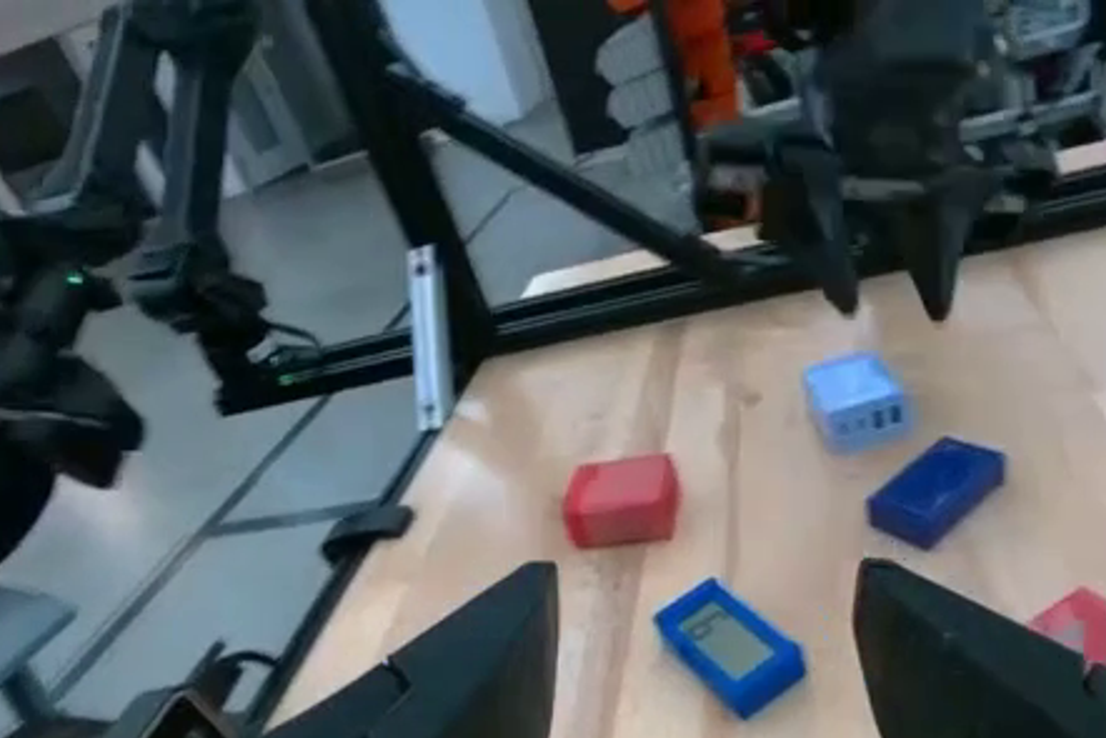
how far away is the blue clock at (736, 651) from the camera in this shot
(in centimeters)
The blue clock at (736, 651) sits about 33.0 centimeters away.
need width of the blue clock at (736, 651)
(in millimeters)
About 36 millimeters.
